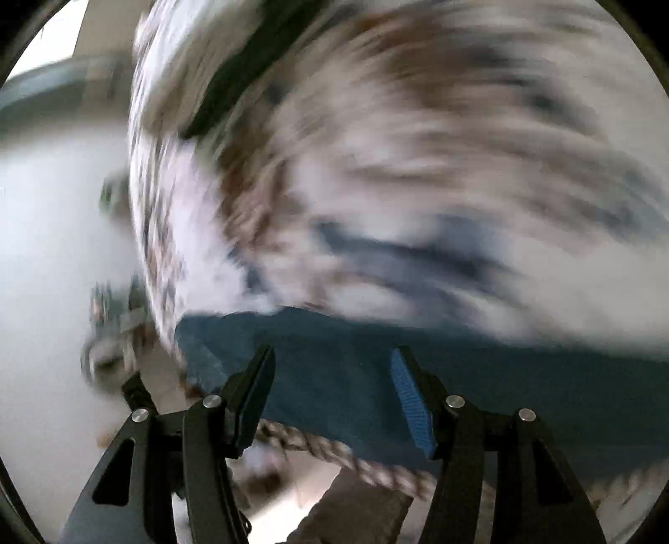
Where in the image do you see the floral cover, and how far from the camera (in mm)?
[418,167], 111 mm

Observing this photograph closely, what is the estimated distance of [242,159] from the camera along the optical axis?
186mm

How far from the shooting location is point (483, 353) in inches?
4.73

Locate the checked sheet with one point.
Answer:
(334, 376)

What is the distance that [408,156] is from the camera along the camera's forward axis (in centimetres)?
11.2

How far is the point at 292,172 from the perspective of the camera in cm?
15.9

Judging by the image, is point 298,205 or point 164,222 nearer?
point 298,205

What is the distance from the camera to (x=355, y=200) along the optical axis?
0.138 m

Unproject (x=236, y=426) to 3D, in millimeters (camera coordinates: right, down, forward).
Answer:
(-30, 45, 68)

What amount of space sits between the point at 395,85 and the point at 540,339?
14.8 cm

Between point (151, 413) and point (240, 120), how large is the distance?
0.212m

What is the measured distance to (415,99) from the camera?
100 millimetres

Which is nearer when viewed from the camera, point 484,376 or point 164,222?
point 484,376

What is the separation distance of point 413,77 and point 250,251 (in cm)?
18.2

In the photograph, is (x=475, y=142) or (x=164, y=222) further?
(x=164, y=222)

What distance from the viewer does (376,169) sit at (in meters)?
0.124

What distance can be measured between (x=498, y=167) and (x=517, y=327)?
0.255ft

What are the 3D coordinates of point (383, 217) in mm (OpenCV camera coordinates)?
(27, -35, 132)

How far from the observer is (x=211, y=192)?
8.99 inches
